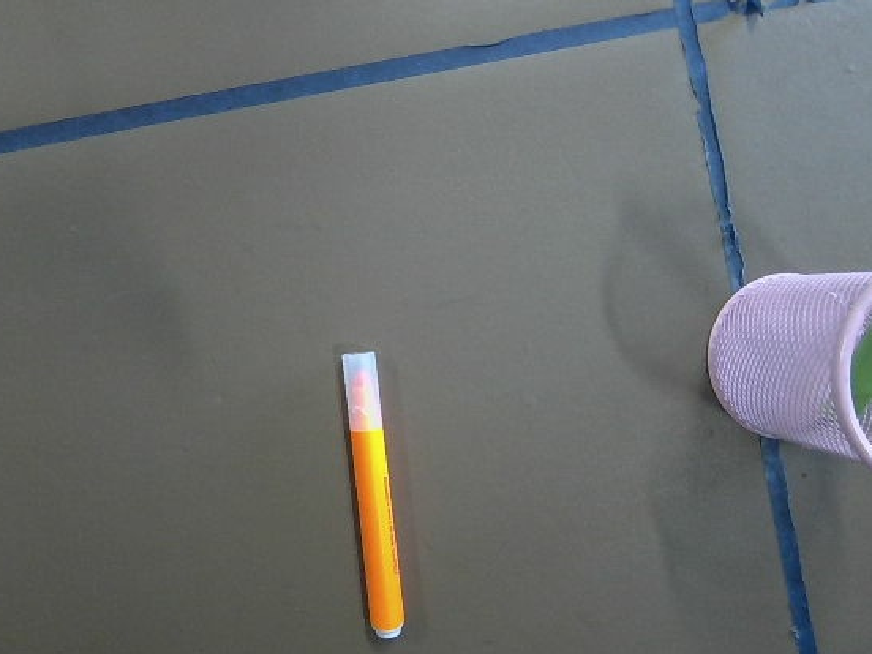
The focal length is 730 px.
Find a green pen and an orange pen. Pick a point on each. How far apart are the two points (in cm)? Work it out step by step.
Green pen: at (864, 381), depth ≈ 31.1 cm
Orange pen: at (376, 523), depth ≈ 34.1 cm
Offset in the image plane ≈ 21.8 cm
Depth offset = 34.1 - 31.1 = 3.0 cm
Straight-line distance = √(offset in the image plane² + depth offset²) = √(21.8² + 3.0²) = 22.0 cm
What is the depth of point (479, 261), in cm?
35.4
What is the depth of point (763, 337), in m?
0.32
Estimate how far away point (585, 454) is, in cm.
35.8
